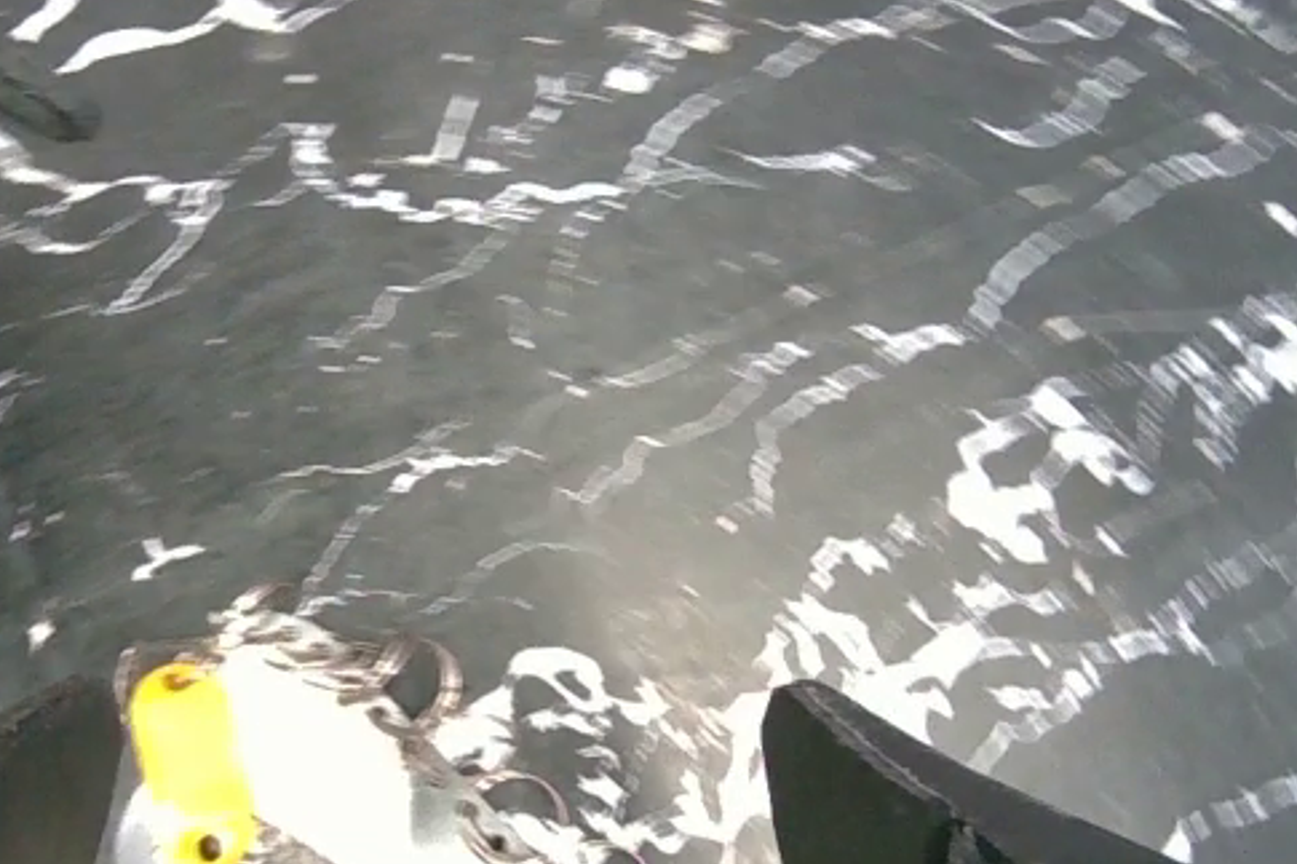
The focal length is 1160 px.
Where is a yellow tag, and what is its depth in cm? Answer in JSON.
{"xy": [183, 715], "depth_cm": 26.7}
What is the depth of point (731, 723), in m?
0.269
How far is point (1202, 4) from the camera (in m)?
0.285
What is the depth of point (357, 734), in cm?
27.1
